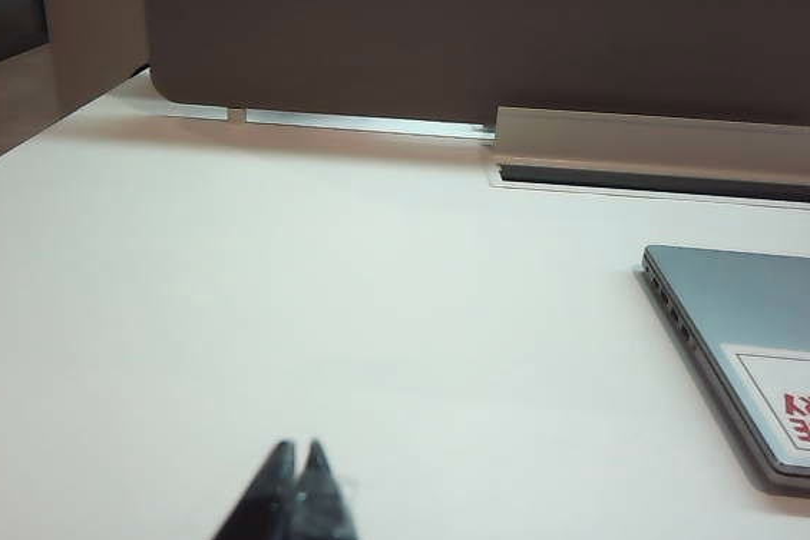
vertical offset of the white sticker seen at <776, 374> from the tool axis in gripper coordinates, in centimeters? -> Down by 18.6 cm
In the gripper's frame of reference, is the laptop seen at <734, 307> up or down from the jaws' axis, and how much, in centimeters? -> Down by 19.1 cm
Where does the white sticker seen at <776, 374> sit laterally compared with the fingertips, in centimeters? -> Right by 24.2 cm
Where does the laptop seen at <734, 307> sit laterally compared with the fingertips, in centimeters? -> Right by 25.3 cm
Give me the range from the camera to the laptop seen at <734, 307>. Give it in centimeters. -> 43.5 cm
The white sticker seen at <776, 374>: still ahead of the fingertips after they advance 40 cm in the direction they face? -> No
